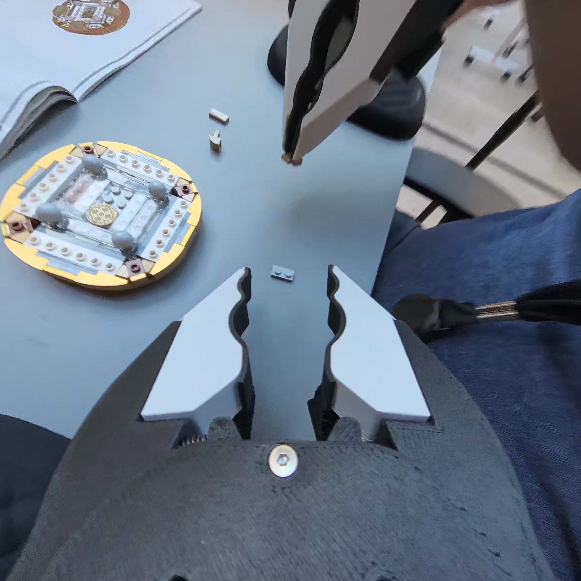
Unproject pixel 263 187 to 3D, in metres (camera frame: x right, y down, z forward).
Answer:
(-0.023, -0.086, 0.204)

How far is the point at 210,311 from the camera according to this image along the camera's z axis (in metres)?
0.098

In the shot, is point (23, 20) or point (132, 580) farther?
point (23, 20)

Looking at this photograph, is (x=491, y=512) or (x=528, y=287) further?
(x=528, y=287)

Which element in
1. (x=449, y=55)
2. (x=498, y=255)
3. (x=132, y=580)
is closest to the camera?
(x=132, y=580)

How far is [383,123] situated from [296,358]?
25.9 cm

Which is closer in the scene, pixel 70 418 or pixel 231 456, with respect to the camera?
pixel 231 456

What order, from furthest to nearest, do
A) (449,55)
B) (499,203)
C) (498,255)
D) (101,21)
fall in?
(449,55) > (499,203) > (101,21) > (498,255)

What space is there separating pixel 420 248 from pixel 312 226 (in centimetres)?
9.5

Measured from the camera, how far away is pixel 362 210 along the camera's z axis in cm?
22.1

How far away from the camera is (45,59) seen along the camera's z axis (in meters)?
0.193

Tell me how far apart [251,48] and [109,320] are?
0.312m

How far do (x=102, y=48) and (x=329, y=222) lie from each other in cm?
25.1

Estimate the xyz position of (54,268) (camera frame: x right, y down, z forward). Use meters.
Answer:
(-0.126, -0.012, 0.131)

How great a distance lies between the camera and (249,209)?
194mm

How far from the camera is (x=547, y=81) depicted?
0.571 ft

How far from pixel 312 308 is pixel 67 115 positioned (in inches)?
9.22

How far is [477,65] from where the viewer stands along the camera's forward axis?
2003 millimetres

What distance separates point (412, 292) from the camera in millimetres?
176

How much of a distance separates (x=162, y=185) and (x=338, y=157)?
16.6 cm

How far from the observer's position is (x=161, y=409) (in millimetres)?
64

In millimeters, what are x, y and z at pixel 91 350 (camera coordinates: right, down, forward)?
(-111, 33, 137)

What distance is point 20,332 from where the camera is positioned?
132 millimetres
